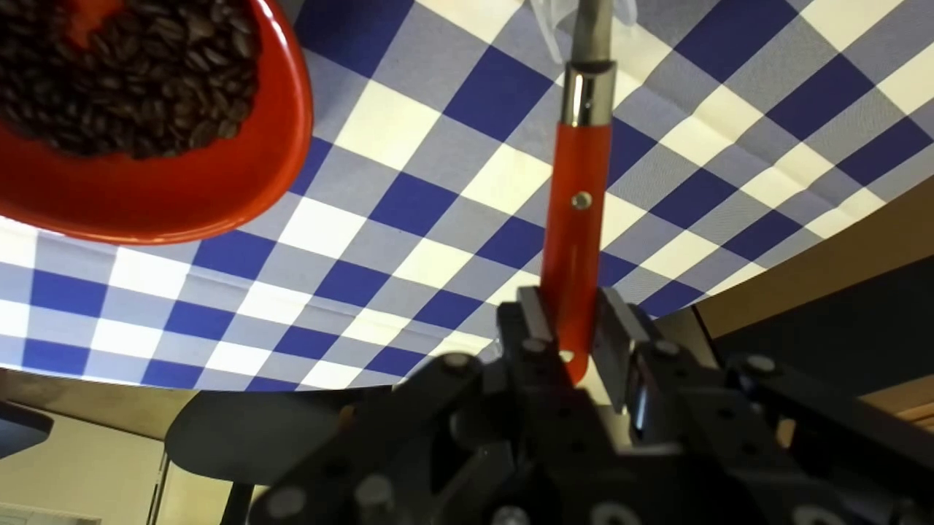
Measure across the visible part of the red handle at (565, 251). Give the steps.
Actual size: about 1.6 cm
Edge pixels: (543, 249), (598, 255)
Apparent size = sqrt((598 - 543)^2 + (255 - 249)^2) = 55 px
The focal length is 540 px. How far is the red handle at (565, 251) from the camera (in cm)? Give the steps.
Depth = focal length * actual size / apparent size = 540 * 1.6 / 55 = 15.7 cm
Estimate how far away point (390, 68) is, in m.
0.251
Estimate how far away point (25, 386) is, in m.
1.947
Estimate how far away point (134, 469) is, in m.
2.245
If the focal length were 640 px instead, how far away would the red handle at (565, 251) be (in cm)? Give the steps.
Depth = focal length * actual size / apparent size = 640 * 1.6 / 55 = 18.6 cm
